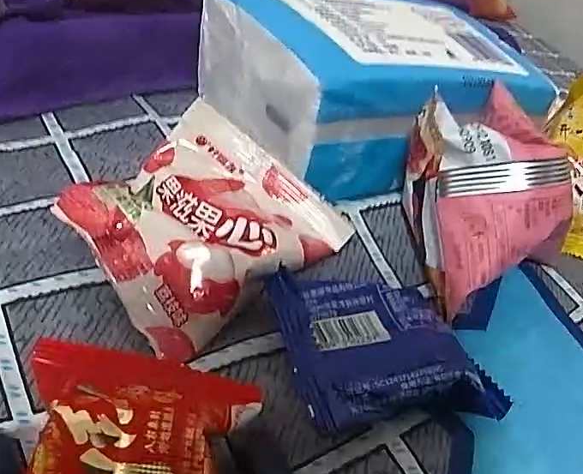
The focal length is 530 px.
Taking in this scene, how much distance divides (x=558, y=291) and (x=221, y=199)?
0.489 feet

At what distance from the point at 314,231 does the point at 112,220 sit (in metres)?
0.064

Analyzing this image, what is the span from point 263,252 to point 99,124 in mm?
100

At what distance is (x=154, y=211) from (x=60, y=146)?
0.067 meters

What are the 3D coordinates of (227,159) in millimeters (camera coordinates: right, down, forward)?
(-20, -26, 173)

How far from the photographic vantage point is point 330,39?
179 mm

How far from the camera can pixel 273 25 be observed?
0.178 m

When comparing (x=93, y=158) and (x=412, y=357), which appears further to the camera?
(x=93, y=158)

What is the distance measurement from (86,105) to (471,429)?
7.61 inches

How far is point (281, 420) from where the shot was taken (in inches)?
5.02

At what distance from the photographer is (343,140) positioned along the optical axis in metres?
0.179

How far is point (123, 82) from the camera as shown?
8.60 inches

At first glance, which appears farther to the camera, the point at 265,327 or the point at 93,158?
the point at 93,158

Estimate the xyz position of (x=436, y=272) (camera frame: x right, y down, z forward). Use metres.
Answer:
(0.051, 0.011, 0.177)

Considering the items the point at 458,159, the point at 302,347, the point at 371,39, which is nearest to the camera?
the point at 302,347

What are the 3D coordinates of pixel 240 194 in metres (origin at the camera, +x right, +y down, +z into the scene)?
(-0.016, -0.014, 0.168)

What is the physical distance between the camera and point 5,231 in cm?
15.0

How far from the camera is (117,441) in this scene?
88 mm

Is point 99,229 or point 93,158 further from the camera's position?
point 93,158

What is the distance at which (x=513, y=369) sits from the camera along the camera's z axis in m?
0.165

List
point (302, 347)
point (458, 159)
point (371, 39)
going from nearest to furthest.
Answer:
point (302, 347), point (458, 159), point (371, 39)

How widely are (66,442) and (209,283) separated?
0.065 m

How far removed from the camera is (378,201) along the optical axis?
0.205 m
